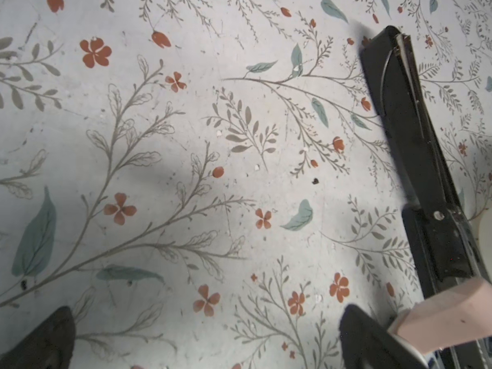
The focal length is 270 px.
hand-frame displacement to the black stapler at 416,140 (cm; count right and up and forward as positive) ... 16.3, 0.9, 13.2
